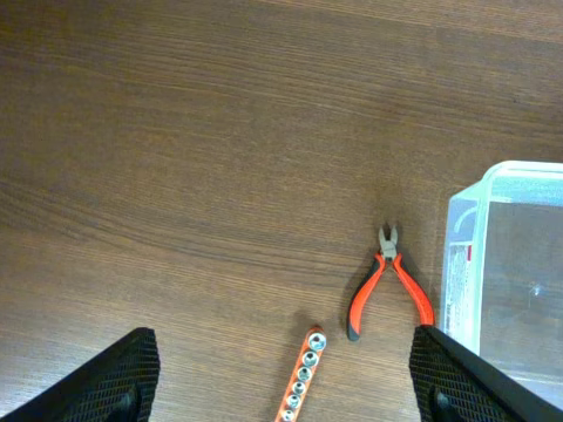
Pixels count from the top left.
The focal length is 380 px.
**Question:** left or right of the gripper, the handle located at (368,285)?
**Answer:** right

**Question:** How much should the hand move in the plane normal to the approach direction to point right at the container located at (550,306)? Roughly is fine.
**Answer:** right by 25 centimetres, down by 16 centimetres

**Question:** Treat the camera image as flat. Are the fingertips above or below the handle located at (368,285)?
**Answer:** below

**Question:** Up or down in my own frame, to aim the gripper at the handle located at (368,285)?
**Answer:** down

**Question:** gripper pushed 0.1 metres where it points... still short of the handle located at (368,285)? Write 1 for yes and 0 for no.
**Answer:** 1

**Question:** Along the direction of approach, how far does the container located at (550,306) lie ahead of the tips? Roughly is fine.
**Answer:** approx. 21 centimetres

